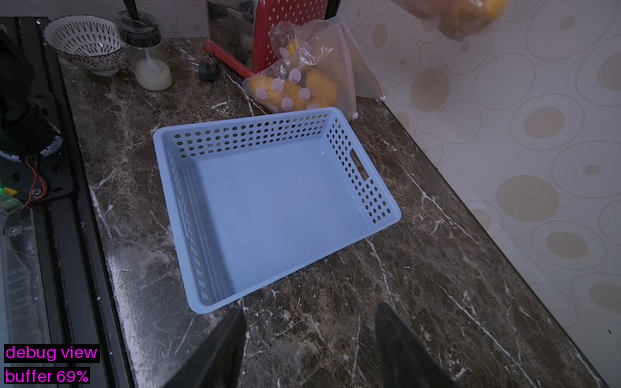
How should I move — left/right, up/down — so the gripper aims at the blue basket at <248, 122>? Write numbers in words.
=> left four inches, then up one inch
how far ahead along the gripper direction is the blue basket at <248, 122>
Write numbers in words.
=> thirteen inches
